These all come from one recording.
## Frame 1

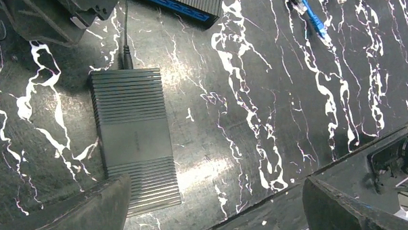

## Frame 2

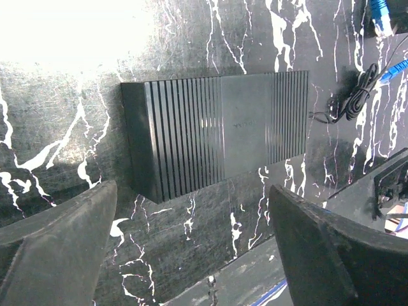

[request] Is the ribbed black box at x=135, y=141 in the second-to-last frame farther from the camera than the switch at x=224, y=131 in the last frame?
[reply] Yes
